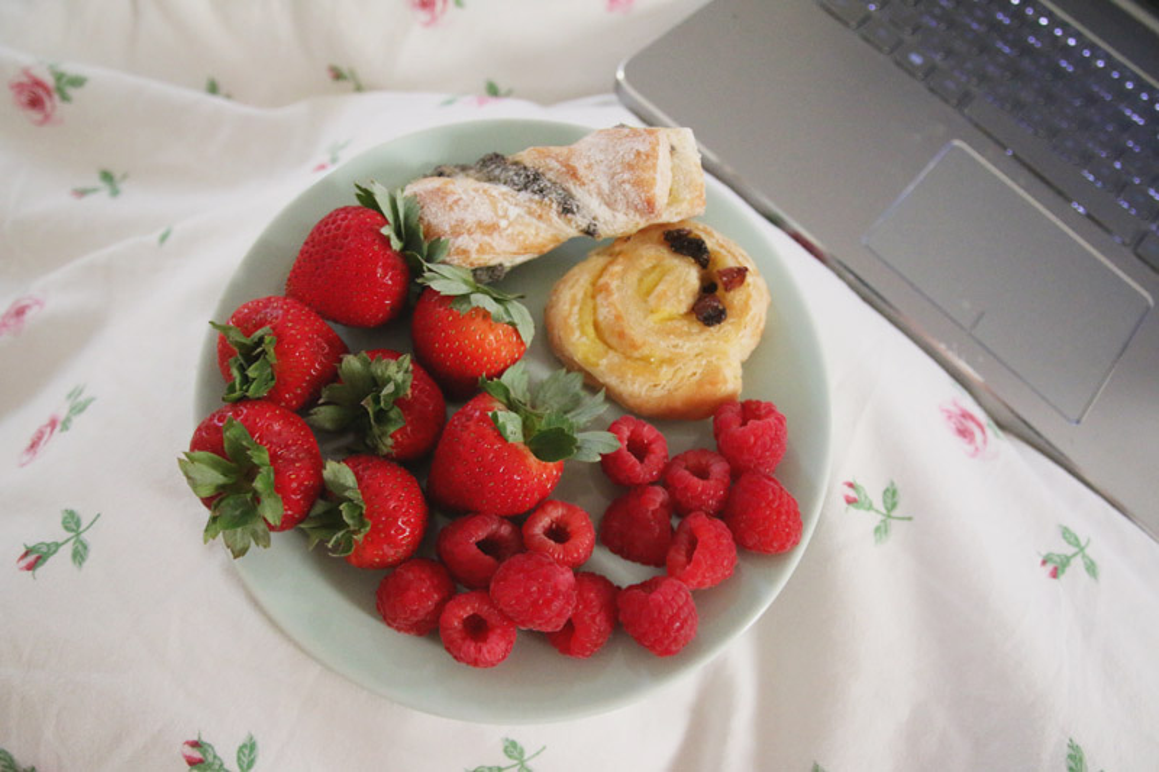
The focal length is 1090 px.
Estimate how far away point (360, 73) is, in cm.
47.9
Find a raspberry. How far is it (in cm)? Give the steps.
Position in the image: (588, 617)
Edges: (572, 655), (604, 577)
Apparent span = √((604 - 572)² + (655 - 577)²) = 84 px
Real span ≈ 2.5 cm
Distance = focal length · real span / apparent span = 1090 · 2.5 / 84 = 32.4 cm
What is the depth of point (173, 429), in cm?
36.7
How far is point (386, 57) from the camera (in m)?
0.475
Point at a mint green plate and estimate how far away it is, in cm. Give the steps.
Position in the image: (533, 664)
Edges: (464, 716), (590, 129)
Apparent span = √((590 - 464)² + (716 - 129)²) = 600 px
Real span ≈ 18.4 cm
Distance = focal length · real span / apparent span = 1090 · 18.4 / 600 = 33.4 cm
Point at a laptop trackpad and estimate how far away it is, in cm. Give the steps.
Position in the image: (1010, 275)
Edges: (909, 189), (1111, 365)
Apparent span = √((1111 - 909)² + (365 - 189)²) = 268 px
Real span ≈ 10.8 cm
Distance = focal length · real span / apparent span = 1090 · 10.8 / 268 = 43.9 cm
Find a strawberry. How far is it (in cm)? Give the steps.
Position in the image: (515, 442)
Edges: (431, 494), (601, 393)
Apparent span = √((601 - 431)² + (494 - 393)²) = 198 px
Real span ≈ 5.9 cm
Distance = focal length · real span / apparent span = 1090 · 5.9 / 198 = 32.5 cm
